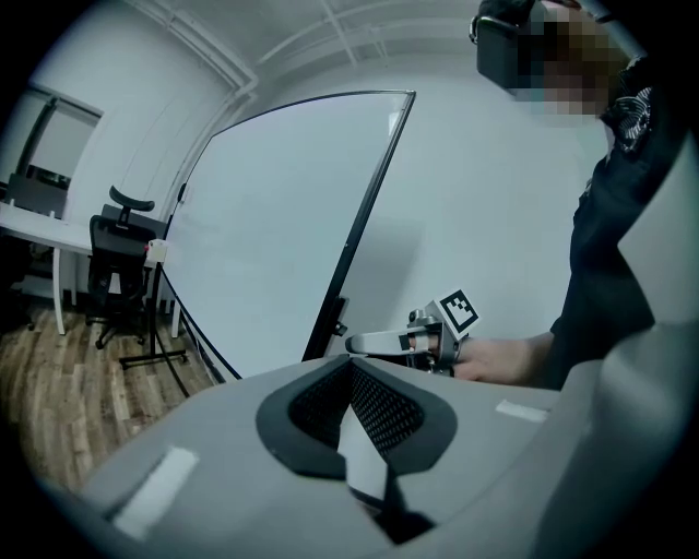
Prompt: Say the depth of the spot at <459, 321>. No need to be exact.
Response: 19 cm.

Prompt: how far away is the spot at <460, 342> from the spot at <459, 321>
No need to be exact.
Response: 3 cm.

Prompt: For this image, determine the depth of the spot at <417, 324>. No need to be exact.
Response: 22 cm.

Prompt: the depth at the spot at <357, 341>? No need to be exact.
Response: 20 cm.

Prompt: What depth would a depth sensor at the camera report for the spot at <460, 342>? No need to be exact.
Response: 18 cm.

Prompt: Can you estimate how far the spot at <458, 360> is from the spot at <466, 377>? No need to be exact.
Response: 3 cm.

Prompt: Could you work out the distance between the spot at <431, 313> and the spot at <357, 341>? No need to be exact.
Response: 11 cm.

